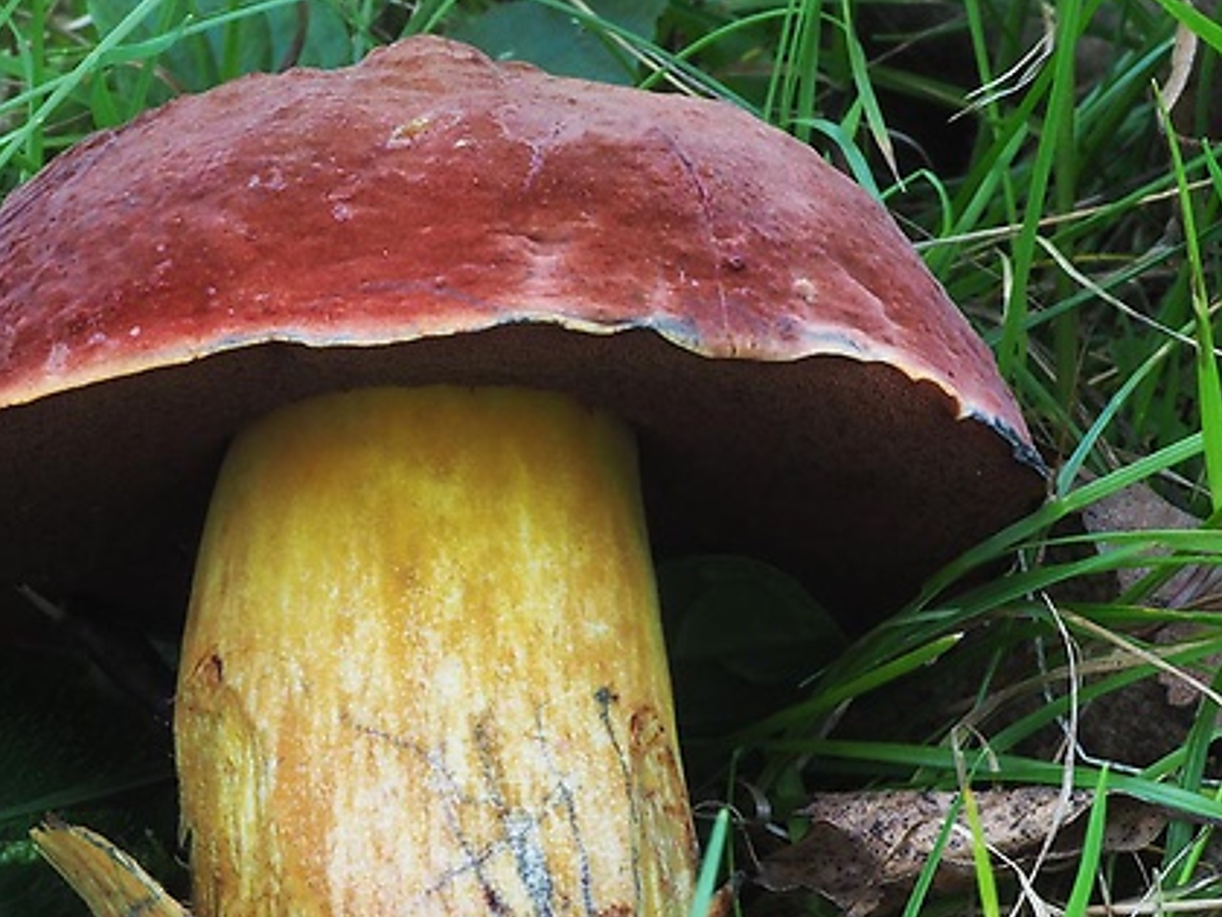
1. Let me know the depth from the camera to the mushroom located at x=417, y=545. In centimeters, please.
27.1 cm
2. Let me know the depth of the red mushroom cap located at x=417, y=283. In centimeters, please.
24.1 cm
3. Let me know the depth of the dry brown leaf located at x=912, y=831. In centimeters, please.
28.3 cm
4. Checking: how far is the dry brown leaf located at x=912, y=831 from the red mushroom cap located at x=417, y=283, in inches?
3.1 in
